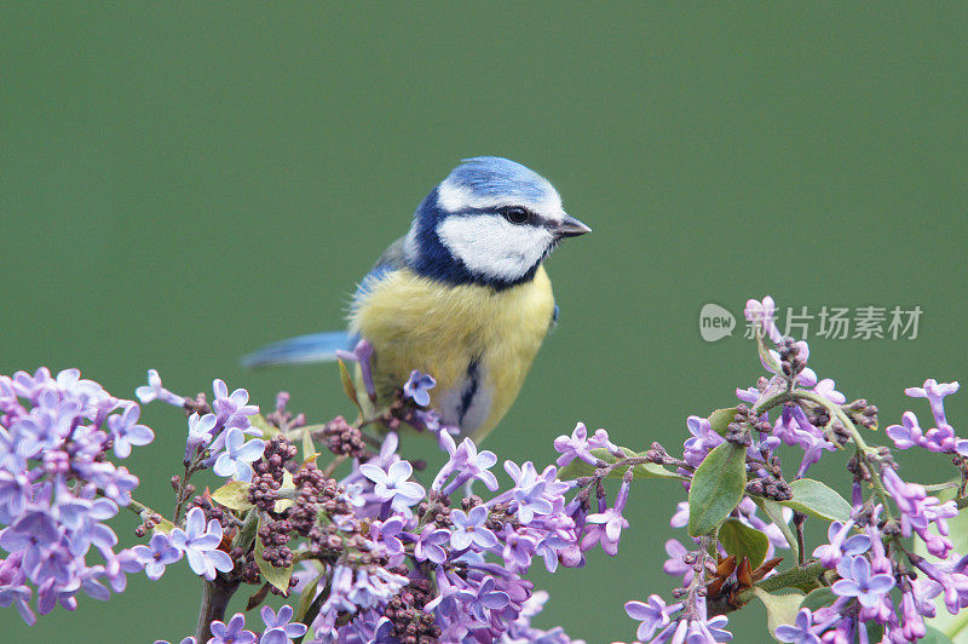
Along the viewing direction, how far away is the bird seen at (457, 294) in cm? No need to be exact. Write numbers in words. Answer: thirty-four centimetres
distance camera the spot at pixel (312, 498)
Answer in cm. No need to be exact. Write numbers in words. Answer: twenty-two centimetres
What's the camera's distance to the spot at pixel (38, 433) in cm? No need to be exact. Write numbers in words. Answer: twenty-one centimetres
